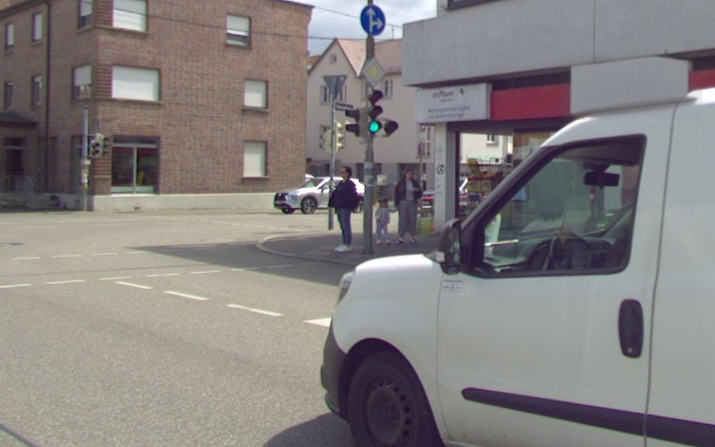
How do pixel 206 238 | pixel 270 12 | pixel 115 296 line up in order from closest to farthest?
pixel 115 296 → pixel 206 238 → pixel 270 12

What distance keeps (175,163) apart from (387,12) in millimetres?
23605

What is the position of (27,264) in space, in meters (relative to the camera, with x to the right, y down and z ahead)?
(-5.58, 0.64, 14.57)

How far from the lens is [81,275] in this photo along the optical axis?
12.9 m

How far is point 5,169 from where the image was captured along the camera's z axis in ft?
130

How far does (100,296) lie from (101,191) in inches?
1007

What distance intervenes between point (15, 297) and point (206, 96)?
28.3 meters

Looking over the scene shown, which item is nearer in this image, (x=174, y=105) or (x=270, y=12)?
(x=174, y=105)

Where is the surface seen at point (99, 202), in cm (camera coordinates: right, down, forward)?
(-1066, -95, 3489)

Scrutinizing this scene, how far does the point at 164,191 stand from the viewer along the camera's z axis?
3670 centimetres

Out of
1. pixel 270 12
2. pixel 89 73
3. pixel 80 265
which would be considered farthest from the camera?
pixel 270 12

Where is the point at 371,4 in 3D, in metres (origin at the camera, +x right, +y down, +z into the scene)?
(0.24, -4.05, 14.89)

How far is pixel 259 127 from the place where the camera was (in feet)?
130

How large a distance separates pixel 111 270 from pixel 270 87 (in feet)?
88.5

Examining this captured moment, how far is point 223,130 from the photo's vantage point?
1507 inches

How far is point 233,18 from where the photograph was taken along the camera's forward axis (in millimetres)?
38397

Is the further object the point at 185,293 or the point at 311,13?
the point at 311,13

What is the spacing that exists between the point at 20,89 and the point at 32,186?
5.00 metres

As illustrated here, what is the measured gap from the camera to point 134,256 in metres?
16.0

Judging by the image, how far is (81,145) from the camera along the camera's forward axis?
41.3 meters

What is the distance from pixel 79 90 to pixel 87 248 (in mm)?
20702

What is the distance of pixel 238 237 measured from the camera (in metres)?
21.7

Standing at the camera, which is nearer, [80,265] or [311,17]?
[80,265]
